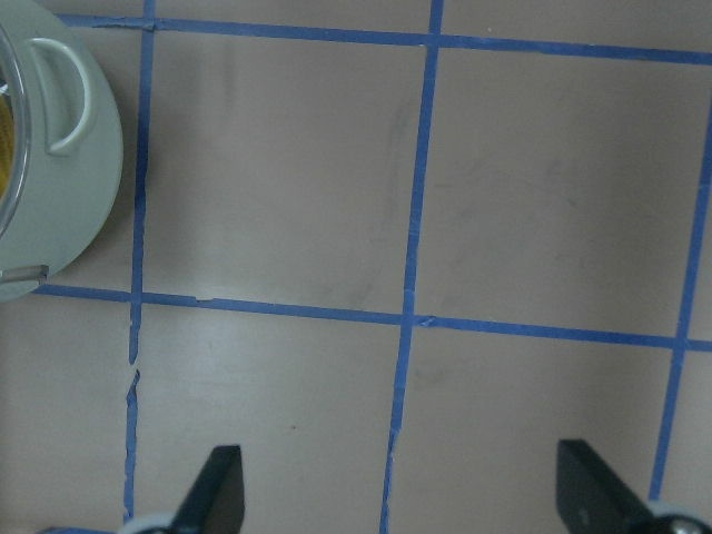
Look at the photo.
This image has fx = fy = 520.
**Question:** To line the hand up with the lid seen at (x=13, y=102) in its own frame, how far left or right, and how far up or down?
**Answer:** Left 235 millimeters; up 146 millimeters.

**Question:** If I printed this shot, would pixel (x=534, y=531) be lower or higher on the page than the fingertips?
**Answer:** Lower.

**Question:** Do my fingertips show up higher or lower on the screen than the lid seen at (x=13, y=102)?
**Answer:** Lower.

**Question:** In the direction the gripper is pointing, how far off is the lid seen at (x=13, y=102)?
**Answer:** 184 millimeters.

